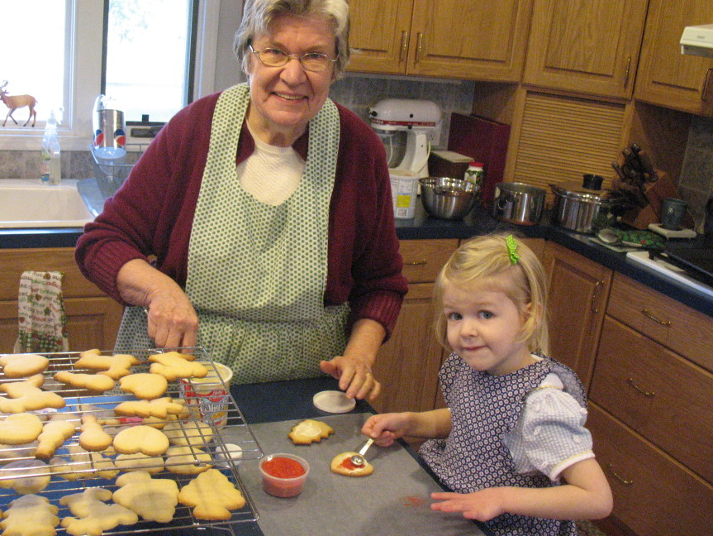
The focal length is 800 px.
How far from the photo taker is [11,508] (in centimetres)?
96

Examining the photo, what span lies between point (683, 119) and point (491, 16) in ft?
2.91

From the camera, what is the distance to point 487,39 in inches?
123

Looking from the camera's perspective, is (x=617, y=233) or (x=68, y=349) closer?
(x=68, y=349)

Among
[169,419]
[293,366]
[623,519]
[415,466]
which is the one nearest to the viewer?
[169,419]

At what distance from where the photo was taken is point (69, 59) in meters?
2.94

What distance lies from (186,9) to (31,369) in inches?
89.3

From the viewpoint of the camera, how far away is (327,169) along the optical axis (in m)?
1.63

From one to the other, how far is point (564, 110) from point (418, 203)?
2.28 feet

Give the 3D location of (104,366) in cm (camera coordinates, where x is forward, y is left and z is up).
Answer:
(119, 38, -15)

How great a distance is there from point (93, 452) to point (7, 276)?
156cm

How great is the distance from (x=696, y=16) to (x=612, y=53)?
0.33 m

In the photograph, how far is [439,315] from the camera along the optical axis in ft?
4.67

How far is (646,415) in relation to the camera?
264 centimetres

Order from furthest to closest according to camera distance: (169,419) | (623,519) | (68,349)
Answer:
(623,519)
(68,349)
(169,419)

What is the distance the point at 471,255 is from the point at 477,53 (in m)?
2.00

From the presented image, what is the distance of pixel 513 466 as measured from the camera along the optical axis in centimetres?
132

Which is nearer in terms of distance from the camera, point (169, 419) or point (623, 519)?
point (169, 419)

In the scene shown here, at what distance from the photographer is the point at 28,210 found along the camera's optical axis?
284 centimetres

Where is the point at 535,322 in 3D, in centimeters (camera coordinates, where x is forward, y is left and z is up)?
(133, -30, -9)

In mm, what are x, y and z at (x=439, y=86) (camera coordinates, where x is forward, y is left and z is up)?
(3506, -363, 798)

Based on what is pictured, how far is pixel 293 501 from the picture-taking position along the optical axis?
118 cm

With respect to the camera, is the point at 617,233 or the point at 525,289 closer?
the point at 525,289
